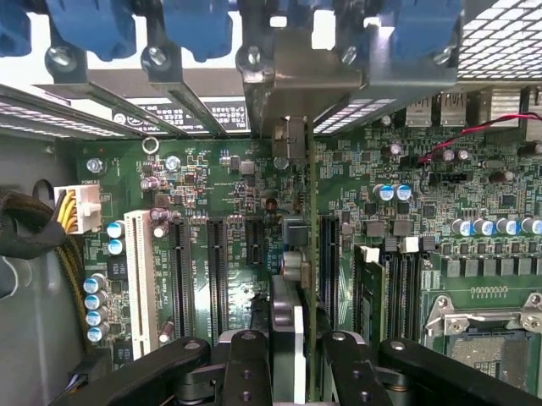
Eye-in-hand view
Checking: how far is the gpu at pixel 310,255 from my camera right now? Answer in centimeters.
Approx. 12.7 cm
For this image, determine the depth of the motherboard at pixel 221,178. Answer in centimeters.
Approx. 18.1 cm
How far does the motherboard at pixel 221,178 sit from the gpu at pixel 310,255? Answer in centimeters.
Approx. 7.6 cm
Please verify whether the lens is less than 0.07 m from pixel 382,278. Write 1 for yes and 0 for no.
0
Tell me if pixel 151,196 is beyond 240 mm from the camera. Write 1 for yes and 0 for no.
0
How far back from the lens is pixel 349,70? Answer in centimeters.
Approx. 7.4 cm
